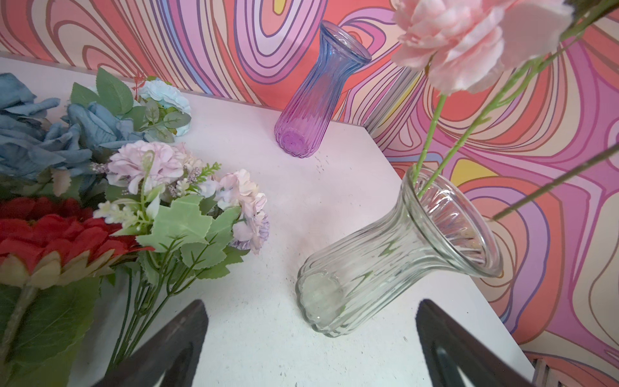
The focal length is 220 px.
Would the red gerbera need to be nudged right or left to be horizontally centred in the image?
Right.
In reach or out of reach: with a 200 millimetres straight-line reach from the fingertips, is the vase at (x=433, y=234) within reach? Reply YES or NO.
YES.
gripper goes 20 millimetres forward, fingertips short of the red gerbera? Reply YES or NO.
YES.
